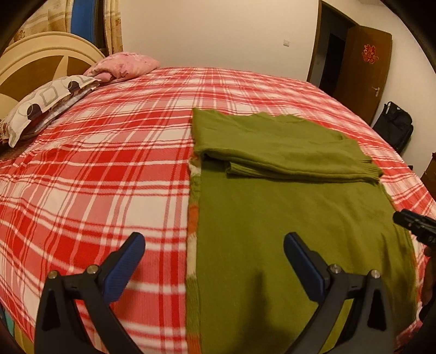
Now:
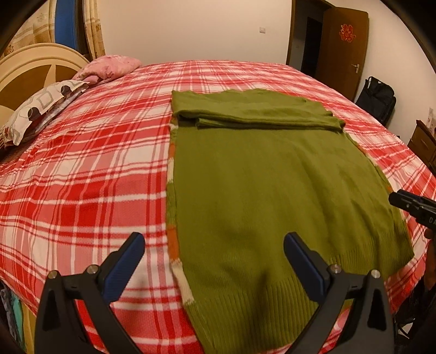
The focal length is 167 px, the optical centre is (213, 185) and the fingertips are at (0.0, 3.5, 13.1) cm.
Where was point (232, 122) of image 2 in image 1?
[272, 172]
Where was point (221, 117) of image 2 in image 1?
[260, 164]
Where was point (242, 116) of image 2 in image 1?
[284, 164]
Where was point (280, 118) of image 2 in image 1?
[324, 169]
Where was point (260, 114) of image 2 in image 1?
[303, 161]
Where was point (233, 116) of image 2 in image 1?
[274, 164]
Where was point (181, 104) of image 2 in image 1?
[205, 132]
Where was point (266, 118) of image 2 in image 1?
[311, 167]
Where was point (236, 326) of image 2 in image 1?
out of view
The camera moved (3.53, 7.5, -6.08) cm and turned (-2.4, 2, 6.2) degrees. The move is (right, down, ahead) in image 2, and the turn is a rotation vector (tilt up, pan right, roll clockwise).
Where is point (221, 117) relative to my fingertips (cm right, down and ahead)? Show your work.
In image 1: (260, 164)
Lens distortion: too large to triangulate
Estimated depth: about 26.8 cm
Right of the camera: about 1.3 cm
Down from the camera: about -11.7 cm
Offset = (right, down, depth) - fingertips = (1.3, -11.7, 26.8) - (0.0, 3.5, 13.1) = (1.3, -15.2, 13.7) cm
Is that point where the fingertips would close? no
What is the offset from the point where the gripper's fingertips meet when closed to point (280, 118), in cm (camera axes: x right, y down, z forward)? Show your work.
In image 1: (324, 169)
Lens distortion: too large to triangulate
Estimated depth: about 28.5 cm
Right of the camera: about 12.9 cm
Down from the camera: about -12.9 cm
Offset = (right, down, depth) - fingertips = (12.9, -12.9, 28.5) - (0.0, 3.5, 13.1) = (12.9, -16.4, 15.4) cm
Is that point where the fingertips would close? no
